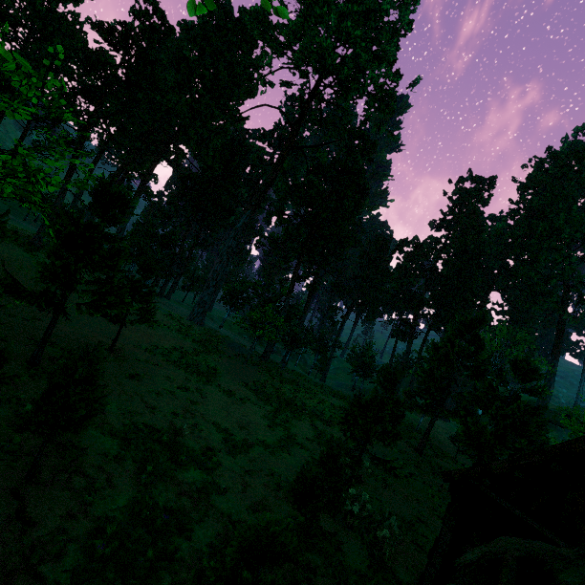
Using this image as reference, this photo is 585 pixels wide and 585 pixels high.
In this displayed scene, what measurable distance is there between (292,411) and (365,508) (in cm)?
943

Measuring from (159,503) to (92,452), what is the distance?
314 cm

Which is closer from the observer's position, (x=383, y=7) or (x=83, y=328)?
(x=83, y=328)

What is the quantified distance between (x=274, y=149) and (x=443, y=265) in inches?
1385

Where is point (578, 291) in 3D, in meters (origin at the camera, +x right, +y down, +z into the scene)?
(38.27, -0.09, 40.93)

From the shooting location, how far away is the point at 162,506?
7964mm

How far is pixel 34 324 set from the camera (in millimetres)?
17983

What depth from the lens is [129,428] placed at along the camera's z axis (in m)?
11.6

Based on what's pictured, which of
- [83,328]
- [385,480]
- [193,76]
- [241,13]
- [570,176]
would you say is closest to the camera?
[385,480]

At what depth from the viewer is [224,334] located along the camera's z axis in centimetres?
3959

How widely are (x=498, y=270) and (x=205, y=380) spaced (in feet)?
146

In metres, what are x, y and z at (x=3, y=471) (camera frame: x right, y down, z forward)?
(-7.23, 4.49, 7.54)

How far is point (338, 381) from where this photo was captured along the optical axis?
4991 cm

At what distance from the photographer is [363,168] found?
118 ft

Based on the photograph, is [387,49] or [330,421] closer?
[330,421]

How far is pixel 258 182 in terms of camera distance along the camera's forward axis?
54.1 m

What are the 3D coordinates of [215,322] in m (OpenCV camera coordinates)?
(-12.11, 4.83, 47.74)

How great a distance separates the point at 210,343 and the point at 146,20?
28.9 meters

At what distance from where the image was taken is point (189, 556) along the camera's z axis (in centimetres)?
735

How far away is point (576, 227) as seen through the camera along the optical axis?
40.5 m

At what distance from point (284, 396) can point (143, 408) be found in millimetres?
13198

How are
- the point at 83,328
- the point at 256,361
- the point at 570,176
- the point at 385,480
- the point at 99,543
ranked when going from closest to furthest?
the point at 99,543, the point at 385,480, the point at 83,328, the point at 256,361, the point at 570,176

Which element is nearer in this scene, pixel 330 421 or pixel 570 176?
pixel 330 421
